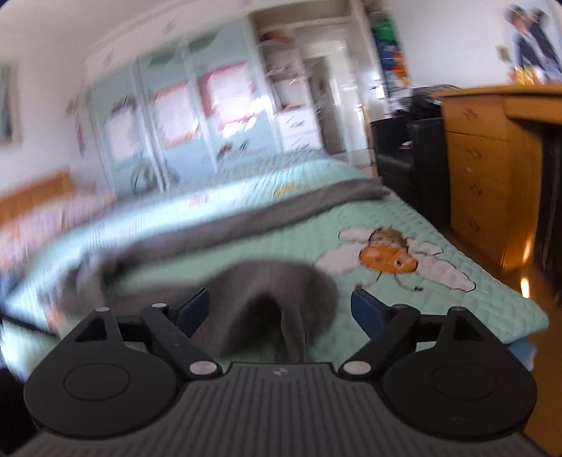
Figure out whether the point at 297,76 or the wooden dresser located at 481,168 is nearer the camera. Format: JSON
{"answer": "wooden dresser located at 481,168"}
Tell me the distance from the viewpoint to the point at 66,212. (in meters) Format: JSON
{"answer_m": 1.32}
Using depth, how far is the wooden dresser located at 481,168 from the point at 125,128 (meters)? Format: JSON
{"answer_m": 3.21}
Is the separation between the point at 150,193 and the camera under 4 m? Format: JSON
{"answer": true}
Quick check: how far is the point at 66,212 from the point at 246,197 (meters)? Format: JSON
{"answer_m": 1.51}
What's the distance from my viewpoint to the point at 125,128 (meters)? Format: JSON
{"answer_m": 2.45}
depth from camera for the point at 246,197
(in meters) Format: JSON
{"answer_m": 0.69}
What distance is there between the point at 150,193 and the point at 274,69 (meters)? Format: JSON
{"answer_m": 1.97}
